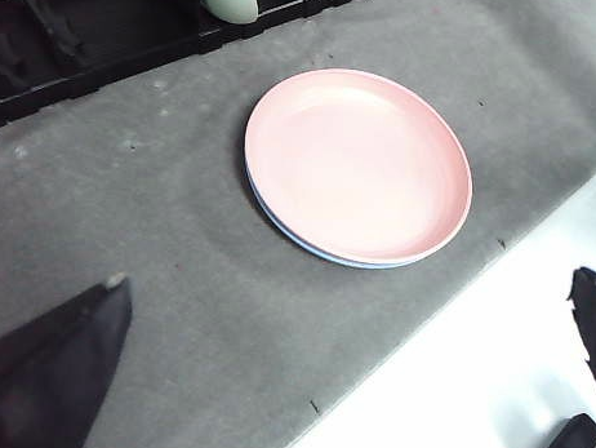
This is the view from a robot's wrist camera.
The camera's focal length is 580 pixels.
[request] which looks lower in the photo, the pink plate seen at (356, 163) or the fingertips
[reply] the fingertips
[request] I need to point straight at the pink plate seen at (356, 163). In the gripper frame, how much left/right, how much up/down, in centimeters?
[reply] right by 0.2 centimeters, then down by 12.7 centimeters
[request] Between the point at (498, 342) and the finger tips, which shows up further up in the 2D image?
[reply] the finger tips
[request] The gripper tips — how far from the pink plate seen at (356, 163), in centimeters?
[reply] 40.4 centimeters
